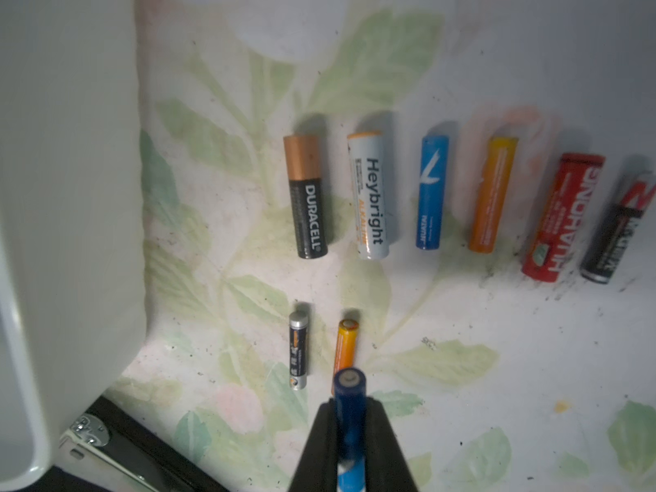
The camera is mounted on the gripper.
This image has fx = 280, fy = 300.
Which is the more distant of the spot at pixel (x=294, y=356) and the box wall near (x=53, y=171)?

The spot at pixel (x=294, y=356)

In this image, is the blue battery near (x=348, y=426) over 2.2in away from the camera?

Yes

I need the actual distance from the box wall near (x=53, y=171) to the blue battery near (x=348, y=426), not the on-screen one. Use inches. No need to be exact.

About 5in

